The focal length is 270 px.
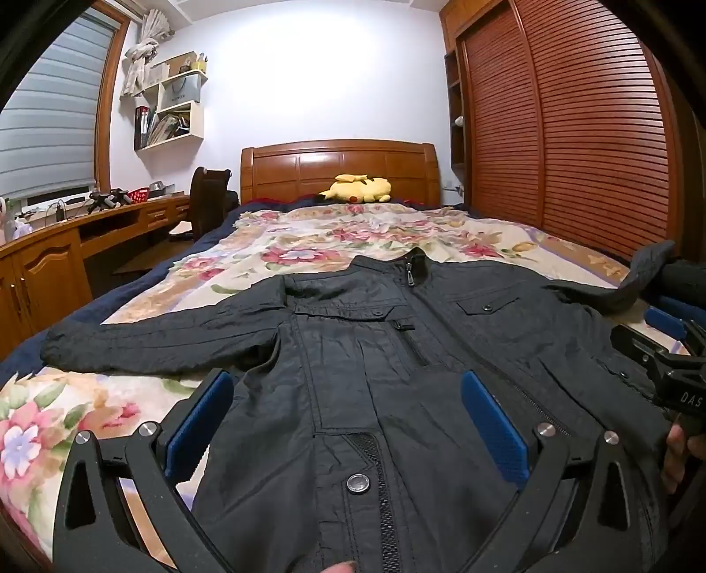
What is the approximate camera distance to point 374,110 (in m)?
1.712

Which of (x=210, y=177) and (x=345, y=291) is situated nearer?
(x=345, y=291)

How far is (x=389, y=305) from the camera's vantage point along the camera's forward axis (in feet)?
1.295

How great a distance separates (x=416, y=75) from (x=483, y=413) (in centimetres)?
245.0

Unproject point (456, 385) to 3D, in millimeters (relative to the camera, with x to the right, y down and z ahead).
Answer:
(99, 81, 226)

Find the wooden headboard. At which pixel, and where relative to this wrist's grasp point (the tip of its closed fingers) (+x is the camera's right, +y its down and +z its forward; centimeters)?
(340, 163), offset (-4.9, -97.0, 162.7)

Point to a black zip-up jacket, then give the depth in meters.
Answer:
[397,335], 0.324 meters

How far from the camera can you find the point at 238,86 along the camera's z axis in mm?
1525

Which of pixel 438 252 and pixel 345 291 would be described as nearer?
pixel 345 291

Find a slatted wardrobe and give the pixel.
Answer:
(574, 132)

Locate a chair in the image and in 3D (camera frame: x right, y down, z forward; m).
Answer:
(208, 199), at (-0.718, -0.504, 1.211)

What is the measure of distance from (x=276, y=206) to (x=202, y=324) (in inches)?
56.08

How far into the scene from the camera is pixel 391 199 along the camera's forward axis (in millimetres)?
1701

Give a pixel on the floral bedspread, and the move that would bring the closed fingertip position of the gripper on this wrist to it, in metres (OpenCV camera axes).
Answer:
(309, 247), offset (-0.114, -0.183, 0.675)

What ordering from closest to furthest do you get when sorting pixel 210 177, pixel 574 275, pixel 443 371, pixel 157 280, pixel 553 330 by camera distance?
pixel 443 371
pixel 553 330
pixel 574 275
pixel 157 280
pixel 210 177

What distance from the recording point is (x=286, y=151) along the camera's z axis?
172.8 cm

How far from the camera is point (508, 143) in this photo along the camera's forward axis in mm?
1095

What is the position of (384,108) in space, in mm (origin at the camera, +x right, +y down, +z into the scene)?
(280, -1442, 1709)

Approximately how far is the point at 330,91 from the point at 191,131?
1071mm

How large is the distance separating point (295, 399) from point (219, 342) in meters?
0.134

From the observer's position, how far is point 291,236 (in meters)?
0.956

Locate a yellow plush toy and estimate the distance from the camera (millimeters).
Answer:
(358, 188), 1633 millimeters

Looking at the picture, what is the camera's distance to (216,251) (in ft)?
2.805
